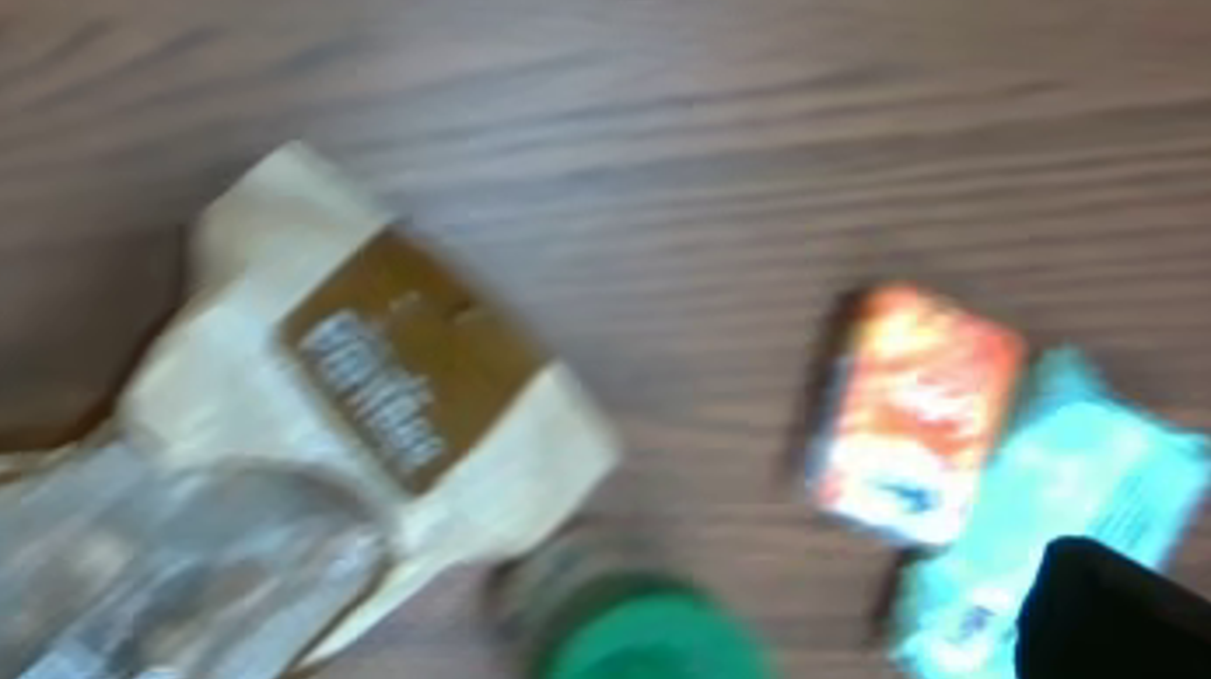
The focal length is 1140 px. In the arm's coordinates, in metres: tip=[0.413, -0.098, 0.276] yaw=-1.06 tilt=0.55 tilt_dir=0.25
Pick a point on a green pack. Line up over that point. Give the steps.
Green pack: pixel (1104, 477)
Spot straight below the gripper: (342, 360)
Offset right in the image ~ 0.253 m
Offset up in the image ~ -0.041 m
Image right, in the arm's axes = (cos(yaw), sin(yaw)) = (cos(-1.06), sin(-1.06)) = (0.489, -0.872)
Image up, in the arm's axes = (-sin(yaw), cos(yaw)) = (0.872, 0.489)
Move = offset right * image right + offset up * image up = 0.253 * (0.489, -0.872) + (-0.041) * (0.872, 0.489) = (0.088, -0.241) m
New position = tip + move = (0.413, -0.098) + (0.088, -0.241) = (0.501, -0.339) m
Distance to move = sqrt(0.088**2 + (-0.241)**2) = 0.257 m
Lined up already (within 0.02 m)? 0.257 >= 0.02, so no
